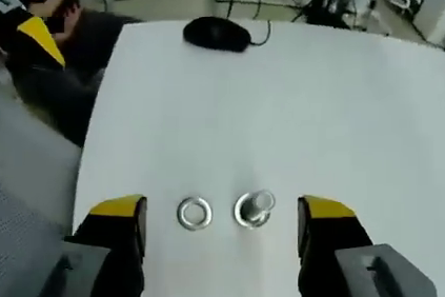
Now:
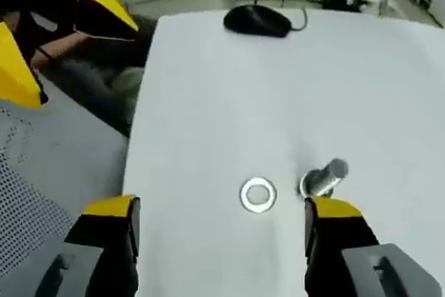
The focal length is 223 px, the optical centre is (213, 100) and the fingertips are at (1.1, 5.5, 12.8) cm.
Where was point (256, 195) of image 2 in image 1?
[192, 213]
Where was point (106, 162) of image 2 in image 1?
[61, 172]
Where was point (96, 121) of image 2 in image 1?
[50, 133]
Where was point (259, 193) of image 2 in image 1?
[196, 211]
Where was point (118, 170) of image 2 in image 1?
[71, 181]
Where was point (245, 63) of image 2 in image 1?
[198, 79]
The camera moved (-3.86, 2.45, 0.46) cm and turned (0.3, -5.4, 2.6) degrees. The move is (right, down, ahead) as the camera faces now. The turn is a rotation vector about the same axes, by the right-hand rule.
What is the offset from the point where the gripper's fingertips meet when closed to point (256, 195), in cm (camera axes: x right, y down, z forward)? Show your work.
Match in image 1: (192, 213)
Lens distortion: too large to triangulate
Depth by eye ~ 20.3 cm
Right of the camera ~ 4.2 cm
Down from the camera ~ 9.4 cm
From the fingertips = (right, down, depth) - fingertips = (4.2, 9.4, 20.3) - (1.1, 5.5, 12.8) = (3.1, 3.9, 7.5) cm
Would closing now pinch that exact spot? no
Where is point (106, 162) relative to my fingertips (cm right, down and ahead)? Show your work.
Match in image 1: (61, 172)
Lens distortion: too large to triangulate
Depth by eye ~ 22.2 cm
Right of the camera ~ -12.0 cm
Down from the camera ~ 7.0 cm
From the fingertips = (right, down, depth) - fingertips = (-12.0, 7.0, 22.2) - (1.1, 5.5, 12.8) = (-13.1, 1.5, 9.4) cm
Would closing now pinch that exact spot? no
